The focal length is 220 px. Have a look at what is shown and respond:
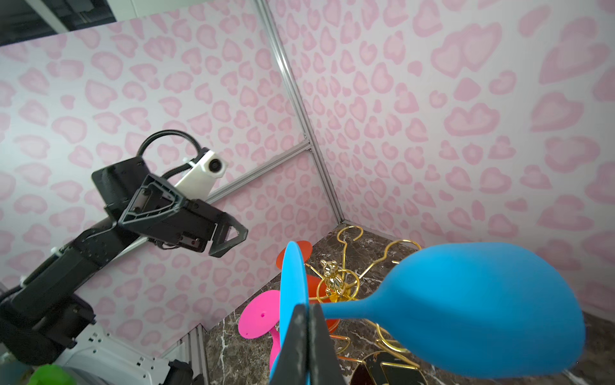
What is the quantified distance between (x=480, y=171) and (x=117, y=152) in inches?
39.35

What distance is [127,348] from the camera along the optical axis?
0.467 metres

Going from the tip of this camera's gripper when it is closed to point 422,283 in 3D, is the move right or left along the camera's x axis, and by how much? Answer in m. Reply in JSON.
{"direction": "right", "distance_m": 0.072}

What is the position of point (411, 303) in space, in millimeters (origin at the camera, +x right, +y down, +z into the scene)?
(64, 62, 130)

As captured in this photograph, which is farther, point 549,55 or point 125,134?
point 125,134

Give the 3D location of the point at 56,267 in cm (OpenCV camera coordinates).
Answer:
(-38.0, 10.5, 32.8)

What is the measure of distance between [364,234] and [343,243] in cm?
9.6

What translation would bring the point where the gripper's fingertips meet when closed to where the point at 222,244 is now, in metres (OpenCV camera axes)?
(-0.127, 0.022, 0.231)

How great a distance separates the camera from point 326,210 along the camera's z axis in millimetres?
1069

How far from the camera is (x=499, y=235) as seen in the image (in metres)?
0.517

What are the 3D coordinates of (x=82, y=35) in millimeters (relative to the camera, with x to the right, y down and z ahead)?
(-619, -409, 596)

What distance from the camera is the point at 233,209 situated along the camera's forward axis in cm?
85.0

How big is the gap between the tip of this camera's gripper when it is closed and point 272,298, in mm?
269

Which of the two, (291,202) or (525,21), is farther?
(291,202)

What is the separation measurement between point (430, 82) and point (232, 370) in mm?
870

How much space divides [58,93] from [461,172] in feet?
3.542

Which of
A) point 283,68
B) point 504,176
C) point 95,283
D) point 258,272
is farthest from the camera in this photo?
point 258,272

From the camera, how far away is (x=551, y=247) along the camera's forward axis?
1.460 feet

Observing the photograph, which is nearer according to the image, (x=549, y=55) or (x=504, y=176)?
(x=549, y=55)

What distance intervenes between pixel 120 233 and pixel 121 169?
0.312 feet

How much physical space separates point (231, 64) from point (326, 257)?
0.773m

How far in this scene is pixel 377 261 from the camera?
722 millimetres

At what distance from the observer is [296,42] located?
775 mm

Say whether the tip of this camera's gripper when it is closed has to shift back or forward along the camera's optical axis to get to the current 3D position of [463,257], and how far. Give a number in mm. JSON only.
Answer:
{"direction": "forward", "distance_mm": 46}

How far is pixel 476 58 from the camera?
1.340 ft

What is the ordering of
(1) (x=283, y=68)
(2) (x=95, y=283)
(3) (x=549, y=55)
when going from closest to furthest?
(3) (x=549, y=55) → (2) (x=95, y=283) → (1) (x=283, y=68)

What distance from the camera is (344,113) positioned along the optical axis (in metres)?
0.750
